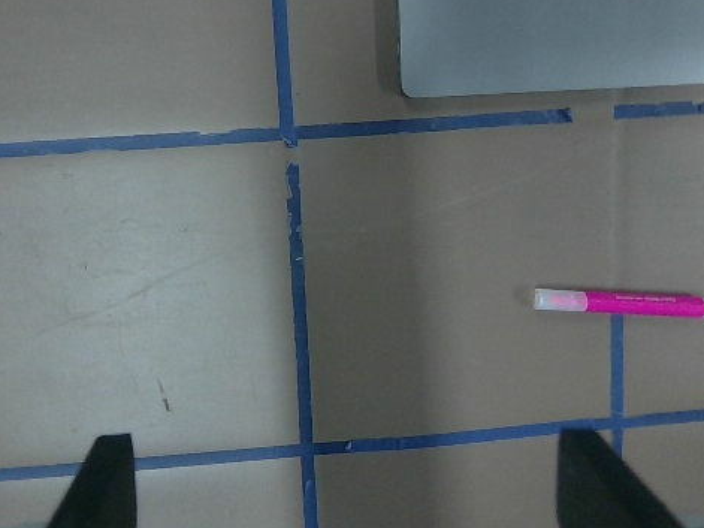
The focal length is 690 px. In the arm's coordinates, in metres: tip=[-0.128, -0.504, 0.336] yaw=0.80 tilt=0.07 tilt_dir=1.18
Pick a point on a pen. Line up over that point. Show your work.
Pen: pixel (624, 304)
Going straight down, the gripper lands at: (278, 235)
Offset right in the image ≈ 0.257 m
Offset up in the image ≈ -0.059 m
Image right, in the arm's axes = (cos(yaw), sin(yaw)) = (cos(0.80), sin(0.80)) = (0.697, 0.717)
Image up, in the arm's axes = (-sin(yaw), cos(yaw)) = (-0.717, 0.697)
Move = offset right × image right + offset up × image up = 0.257 × (0.697, 0.717) + (-0.059) × (-0.717, 0.697) = (0.221, 0.143) m
New position = tip + move = (-0.128, -0.504) + (0.221, 0.143) = (0.093, -0.361) m
Length of the move = √(0.221² + 0.143²) = 0.263 m
Lined up before moving (within 0.02 m)? 0.263 ≥ 0.02, so no
